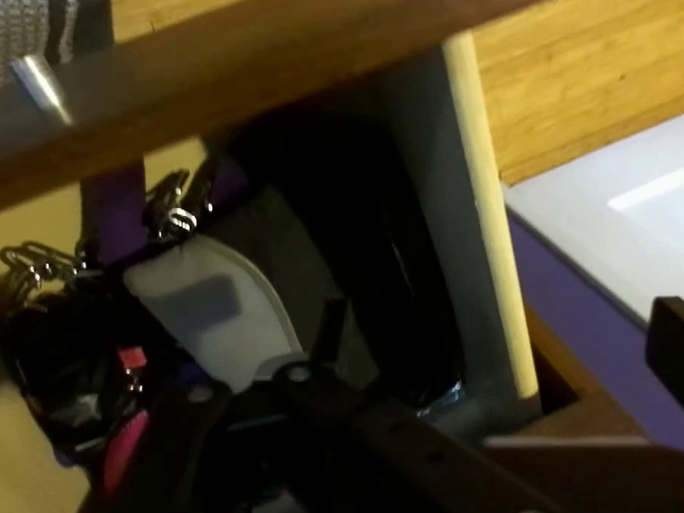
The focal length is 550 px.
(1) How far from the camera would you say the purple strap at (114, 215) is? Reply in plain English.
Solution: 369 millimetres from the camera.
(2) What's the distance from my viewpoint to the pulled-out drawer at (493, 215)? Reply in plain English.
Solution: About 243 millimetres from the camera.
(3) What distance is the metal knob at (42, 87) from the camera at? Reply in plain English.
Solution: That's 210 millimetres.
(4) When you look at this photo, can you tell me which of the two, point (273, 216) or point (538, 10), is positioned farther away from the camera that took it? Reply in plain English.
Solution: Point (538, 10) lies farther out.
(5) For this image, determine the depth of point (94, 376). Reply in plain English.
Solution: That's 389 millimetres.
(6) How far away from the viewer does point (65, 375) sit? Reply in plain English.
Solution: Around 387 millimetres.
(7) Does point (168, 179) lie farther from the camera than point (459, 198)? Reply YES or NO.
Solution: YES
